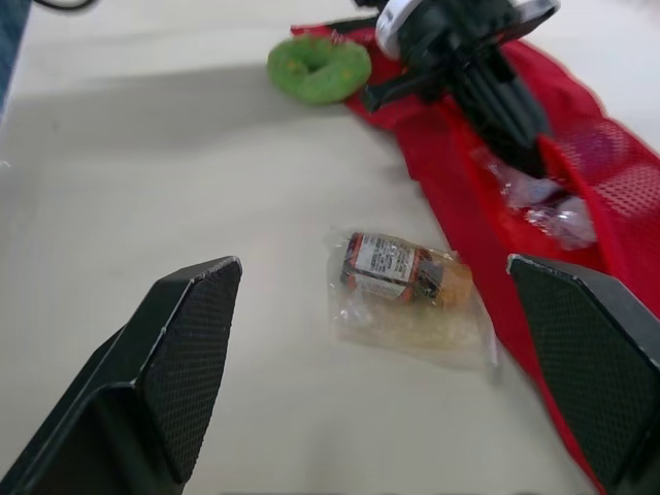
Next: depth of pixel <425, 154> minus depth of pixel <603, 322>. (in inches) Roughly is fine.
7
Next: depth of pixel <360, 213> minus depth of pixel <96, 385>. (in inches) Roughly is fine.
7
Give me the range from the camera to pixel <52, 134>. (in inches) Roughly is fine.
10
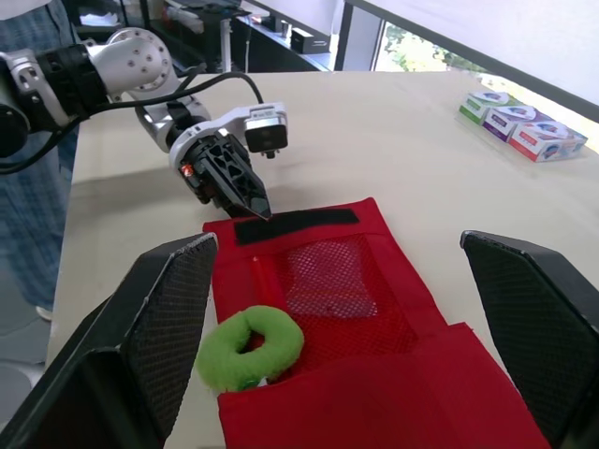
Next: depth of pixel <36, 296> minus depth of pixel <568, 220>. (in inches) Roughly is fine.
18
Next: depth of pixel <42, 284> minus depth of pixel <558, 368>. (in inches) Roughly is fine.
32
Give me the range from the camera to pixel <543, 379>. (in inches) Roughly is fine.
3
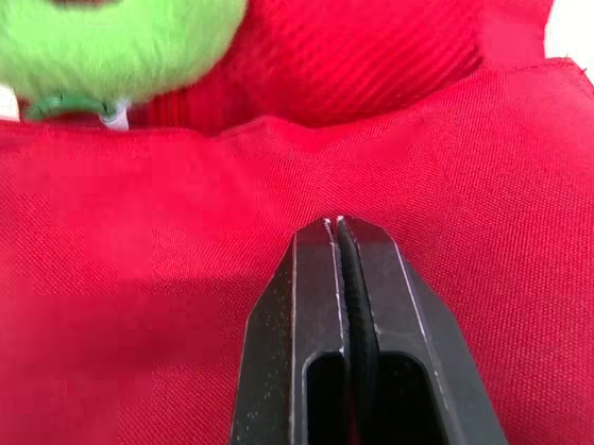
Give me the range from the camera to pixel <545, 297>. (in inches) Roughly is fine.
3
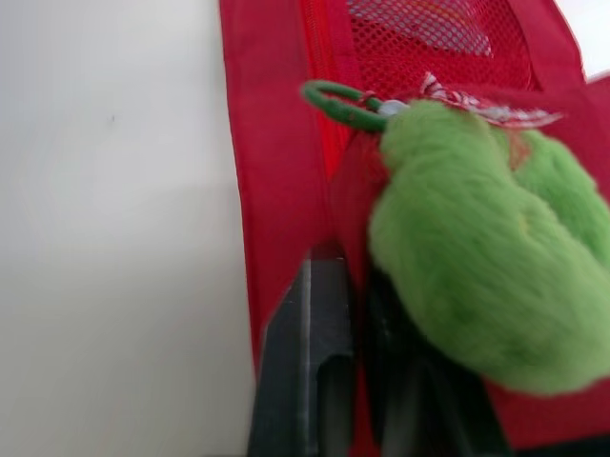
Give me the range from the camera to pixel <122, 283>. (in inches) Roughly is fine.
5
